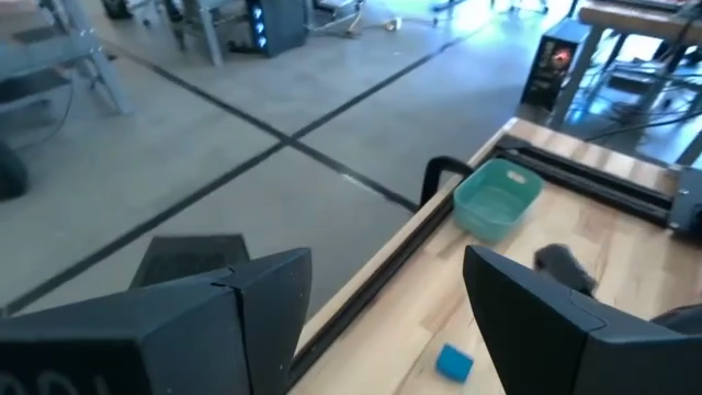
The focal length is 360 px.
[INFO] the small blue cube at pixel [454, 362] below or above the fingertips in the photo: below
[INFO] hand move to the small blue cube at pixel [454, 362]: right: 0.110 metres, down: 0.274 metres, forward: 0.240 metres
